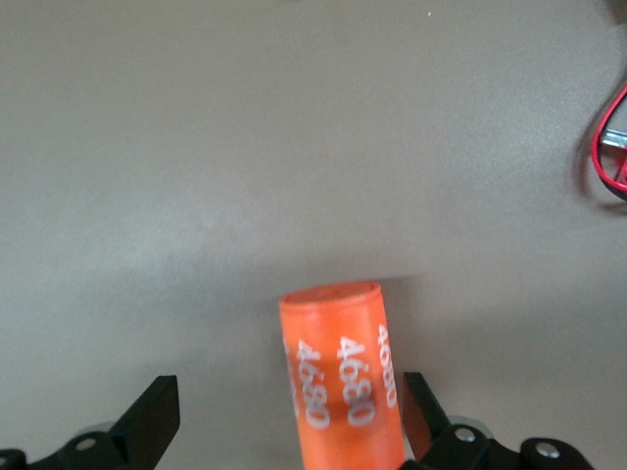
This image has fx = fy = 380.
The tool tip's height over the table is 3.1 centimeters.
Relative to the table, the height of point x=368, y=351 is 3.5 centimeters.
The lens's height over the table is 18.7 centimeters.
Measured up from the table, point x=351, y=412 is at 4.1 centimeters.
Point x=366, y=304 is 3.2 centimeters above the table.
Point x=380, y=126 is 0.0 centimeters above the table.
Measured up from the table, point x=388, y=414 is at 3.0 centimeters.
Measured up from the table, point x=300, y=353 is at 3.8 centimeters.
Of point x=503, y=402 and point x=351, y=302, point x=351, y=302 is higher.
